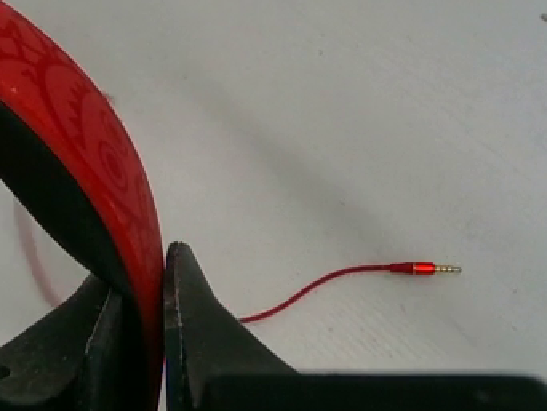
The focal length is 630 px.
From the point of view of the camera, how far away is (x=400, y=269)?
381 millimetres

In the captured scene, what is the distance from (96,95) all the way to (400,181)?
0.31 metres

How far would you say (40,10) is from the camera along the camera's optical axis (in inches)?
18.67

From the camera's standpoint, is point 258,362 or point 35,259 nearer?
point 258,362

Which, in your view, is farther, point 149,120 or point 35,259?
point 149,120

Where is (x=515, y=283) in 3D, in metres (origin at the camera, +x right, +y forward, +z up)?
(0.134, 0.376, -0.044)

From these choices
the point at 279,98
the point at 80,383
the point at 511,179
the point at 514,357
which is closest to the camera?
the point at 80,383

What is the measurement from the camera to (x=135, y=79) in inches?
17.51

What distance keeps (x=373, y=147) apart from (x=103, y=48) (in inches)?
8.32

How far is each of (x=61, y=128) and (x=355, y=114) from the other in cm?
34.2

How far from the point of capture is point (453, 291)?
0.38m

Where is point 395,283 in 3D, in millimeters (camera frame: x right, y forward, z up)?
(70, 381, -46)

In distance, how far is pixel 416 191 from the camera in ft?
1.31

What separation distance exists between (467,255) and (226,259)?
14.1 cm

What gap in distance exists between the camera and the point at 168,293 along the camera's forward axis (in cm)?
12.0

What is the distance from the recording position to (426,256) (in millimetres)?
385

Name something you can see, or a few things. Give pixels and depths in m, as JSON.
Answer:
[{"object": "headband", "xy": [35, 101], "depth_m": 0.089}]

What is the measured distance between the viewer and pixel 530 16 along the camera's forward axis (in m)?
0.43
